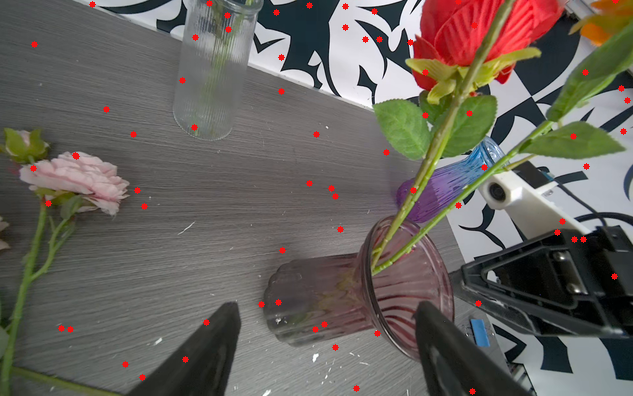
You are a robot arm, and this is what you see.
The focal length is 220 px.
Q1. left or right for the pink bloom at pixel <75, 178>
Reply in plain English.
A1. Left, judging by the image.

